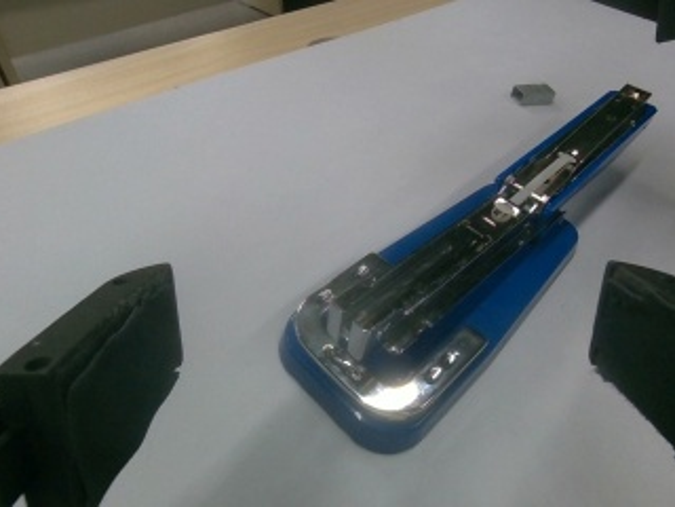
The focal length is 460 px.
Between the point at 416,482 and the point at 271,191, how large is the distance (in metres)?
0.14

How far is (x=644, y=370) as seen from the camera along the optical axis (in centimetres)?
7.9

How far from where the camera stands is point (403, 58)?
32.2cm

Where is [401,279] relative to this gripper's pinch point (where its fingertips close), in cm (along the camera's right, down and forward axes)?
(1.0, 0.1, 2.9)

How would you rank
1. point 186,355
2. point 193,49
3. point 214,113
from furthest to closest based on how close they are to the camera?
point 193,49, point 214,113, point 186,355

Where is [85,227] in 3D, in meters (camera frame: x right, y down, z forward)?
(-0.107, -0.011, 0.193)

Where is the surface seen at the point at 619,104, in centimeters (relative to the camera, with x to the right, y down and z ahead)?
(13.6, -7.2, 22.0)

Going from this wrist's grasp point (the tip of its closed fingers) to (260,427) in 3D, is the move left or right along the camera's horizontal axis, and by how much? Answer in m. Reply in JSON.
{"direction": "left", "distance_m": 0.034}

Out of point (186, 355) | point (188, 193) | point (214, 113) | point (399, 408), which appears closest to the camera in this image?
point (399, 408)

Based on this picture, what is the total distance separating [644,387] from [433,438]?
0.08 metres

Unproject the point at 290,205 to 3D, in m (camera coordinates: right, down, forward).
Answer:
(-0.022, -0.022, 0.211)

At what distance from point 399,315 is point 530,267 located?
73mm

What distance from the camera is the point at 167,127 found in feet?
0.80

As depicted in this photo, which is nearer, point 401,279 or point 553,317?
point 401,279

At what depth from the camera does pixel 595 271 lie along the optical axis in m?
0.20

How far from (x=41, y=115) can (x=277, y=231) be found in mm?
195

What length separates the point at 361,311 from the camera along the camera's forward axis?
132 millimetres

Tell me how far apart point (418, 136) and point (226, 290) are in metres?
0.14

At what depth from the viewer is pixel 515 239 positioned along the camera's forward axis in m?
0.17

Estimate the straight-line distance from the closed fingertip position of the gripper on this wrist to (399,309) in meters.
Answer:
0.03

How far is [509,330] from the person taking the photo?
0.17 m

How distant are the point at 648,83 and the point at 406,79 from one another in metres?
0.18

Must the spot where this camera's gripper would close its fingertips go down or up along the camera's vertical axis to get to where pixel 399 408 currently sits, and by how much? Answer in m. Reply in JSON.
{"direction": "down", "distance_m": 0.038}

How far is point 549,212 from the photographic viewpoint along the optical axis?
180mm

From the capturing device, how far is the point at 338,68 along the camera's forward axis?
0.997 ft

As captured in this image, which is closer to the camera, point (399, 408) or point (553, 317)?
point (399, 408)
